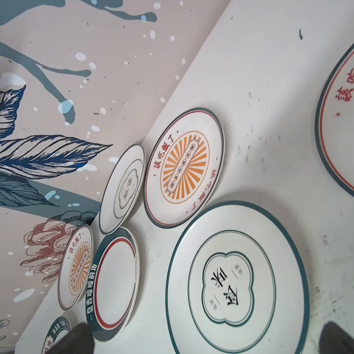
The approach depth from the fingertips to the emblem plate at (234, 302) is about one hundred thirteen millimetres.
The lateral correction needed for the emblem plate at (234, 302) is to the right.
